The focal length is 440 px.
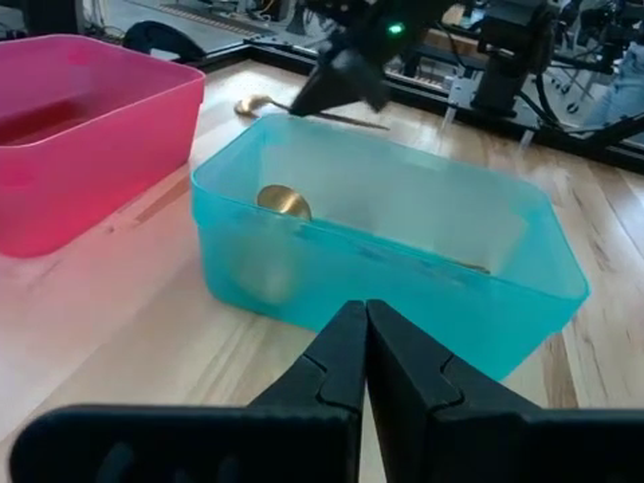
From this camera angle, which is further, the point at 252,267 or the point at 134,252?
the point at 134,252

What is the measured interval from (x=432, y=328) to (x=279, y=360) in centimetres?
7.4

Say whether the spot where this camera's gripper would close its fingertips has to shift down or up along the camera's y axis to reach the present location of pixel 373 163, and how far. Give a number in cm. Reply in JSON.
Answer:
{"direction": "up", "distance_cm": 7.3}

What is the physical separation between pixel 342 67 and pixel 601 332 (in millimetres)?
277

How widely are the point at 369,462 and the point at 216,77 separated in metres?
0.512

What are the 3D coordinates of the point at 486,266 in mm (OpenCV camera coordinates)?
(115, 17, 302)

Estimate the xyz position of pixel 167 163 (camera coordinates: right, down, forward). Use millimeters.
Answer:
(-114, -58, 321)

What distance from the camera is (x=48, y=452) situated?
0.035m

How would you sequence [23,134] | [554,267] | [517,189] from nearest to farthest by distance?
1. [554,267]
2. [517,189]
3. [23,134]

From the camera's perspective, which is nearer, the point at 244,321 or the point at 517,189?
the point at 244,321

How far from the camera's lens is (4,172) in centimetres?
19.2

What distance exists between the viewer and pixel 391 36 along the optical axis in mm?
389

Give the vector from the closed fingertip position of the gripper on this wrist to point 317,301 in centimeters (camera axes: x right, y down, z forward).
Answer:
(-1.4, 0.9, 10.2)

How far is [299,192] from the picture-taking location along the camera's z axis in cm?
31.4

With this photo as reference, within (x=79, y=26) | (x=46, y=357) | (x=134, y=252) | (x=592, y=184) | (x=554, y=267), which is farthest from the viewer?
(x=79, y=26)

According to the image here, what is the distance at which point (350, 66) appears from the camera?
366 mm

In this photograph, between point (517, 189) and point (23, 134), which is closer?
point (517, 189)

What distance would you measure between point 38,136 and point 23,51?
0.197ft

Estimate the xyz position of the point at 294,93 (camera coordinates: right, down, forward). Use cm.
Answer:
(-3.6, -19.3, 56.8)

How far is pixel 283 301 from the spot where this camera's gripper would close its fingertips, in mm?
113

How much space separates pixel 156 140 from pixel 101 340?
0.149 meters

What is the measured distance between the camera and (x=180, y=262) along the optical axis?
0.253 metres

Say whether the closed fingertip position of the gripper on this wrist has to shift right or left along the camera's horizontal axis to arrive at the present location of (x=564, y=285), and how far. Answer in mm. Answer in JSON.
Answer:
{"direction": "right", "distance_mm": 100}

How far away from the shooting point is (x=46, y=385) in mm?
175

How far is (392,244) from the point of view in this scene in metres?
0.309

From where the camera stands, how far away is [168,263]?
0.250 m

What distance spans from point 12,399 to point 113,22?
4.241 metres
